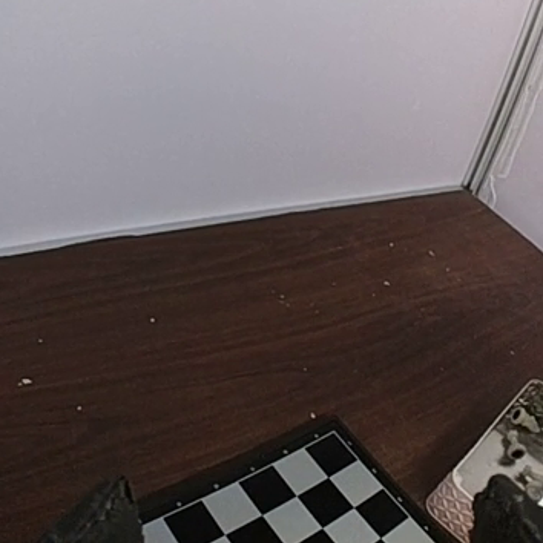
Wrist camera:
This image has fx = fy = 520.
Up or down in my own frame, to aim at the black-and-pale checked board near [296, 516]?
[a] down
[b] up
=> [a]
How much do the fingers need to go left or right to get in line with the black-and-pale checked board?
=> 0.3in left
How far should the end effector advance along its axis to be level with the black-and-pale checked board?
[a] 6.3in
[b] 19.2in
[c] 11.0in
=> [a]
